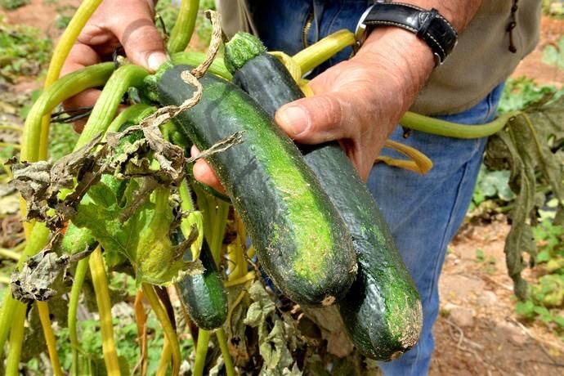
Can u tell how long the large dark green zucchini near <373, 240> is 235mm
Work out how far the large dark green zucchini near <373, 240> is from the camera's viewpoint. 571mm
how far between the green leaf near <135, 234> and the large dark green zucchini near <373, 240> 158mm
